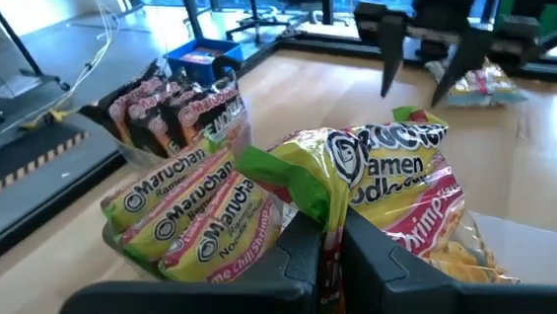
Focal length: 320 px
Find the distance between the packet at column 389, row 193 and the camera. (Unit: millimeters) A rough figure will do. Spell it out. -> one hundred fifteen millimetres
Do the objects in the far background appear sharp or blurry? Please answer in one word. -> Blurry
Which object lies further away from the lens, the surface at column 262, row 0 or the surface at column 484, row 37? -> the surface at column 262, row 0
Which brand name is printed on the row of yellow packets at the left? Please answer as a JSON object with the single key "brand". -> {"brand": "Maruchan"}
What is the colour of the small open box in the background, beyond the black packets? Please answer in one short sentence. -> The box is blue.
